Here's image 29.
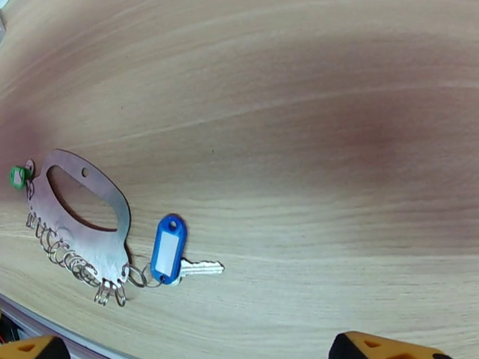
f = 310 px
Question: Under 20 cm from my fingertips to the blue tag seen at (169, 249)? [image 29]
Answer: yes

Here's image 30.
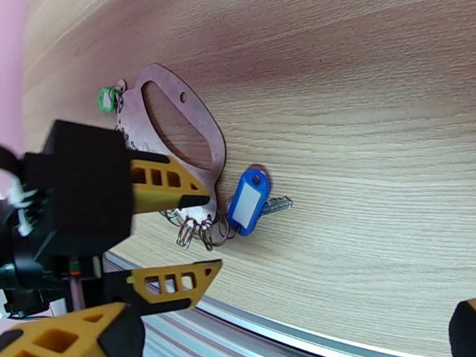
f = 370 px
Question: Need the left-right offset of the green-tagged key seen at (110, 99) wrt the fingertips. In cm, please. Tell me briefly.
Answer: 17.9 cm left.

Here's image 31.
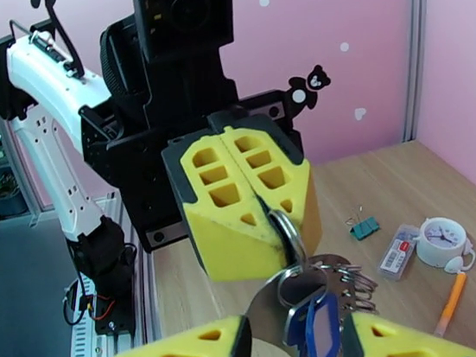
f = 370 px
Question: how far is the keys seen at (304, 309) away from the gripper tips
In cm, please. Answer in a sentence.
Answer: It measures 2.4 cm.

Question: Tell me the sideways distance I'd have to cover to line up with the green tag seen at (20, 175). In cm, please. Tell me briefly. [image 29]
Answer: Best guess: 19.4 cm left.

